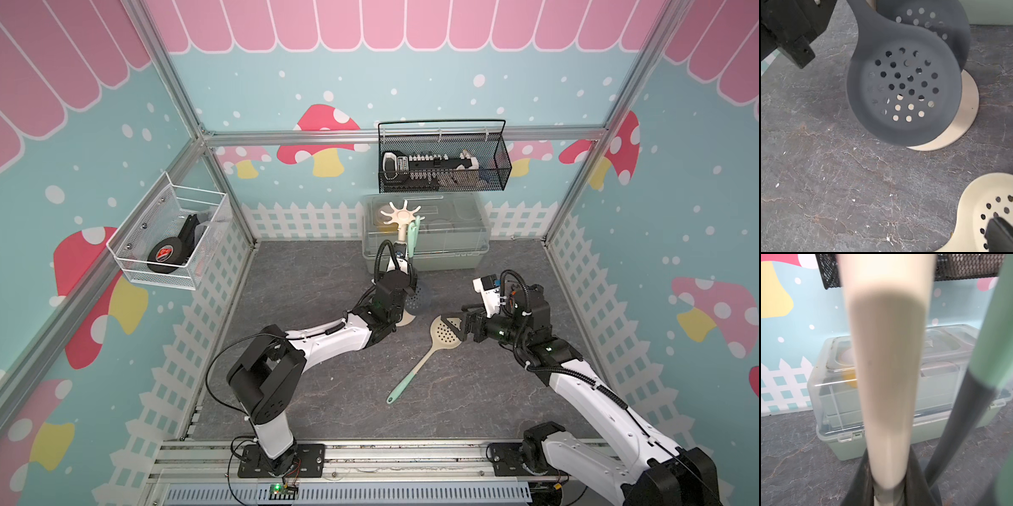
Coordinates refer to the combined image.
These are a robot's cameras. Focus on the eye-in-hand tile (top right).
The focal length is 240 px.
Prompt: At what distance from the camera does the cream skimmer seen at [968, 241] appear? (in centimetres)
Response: Around 26.5 cm.

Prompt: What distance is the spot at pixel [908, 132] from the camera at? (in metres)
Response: Around 0.232 m.

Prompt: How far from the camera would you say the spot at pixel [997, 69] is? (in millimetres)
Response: Around 351 mm.

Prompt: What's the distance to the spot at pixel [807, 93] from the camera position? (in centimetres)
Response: Around 53.3 cm.

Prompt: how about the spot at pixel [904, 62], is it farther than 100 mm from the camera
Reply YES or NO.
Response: YES.

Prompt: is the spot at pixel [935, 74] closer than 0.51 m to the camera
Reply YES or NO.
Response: YES.

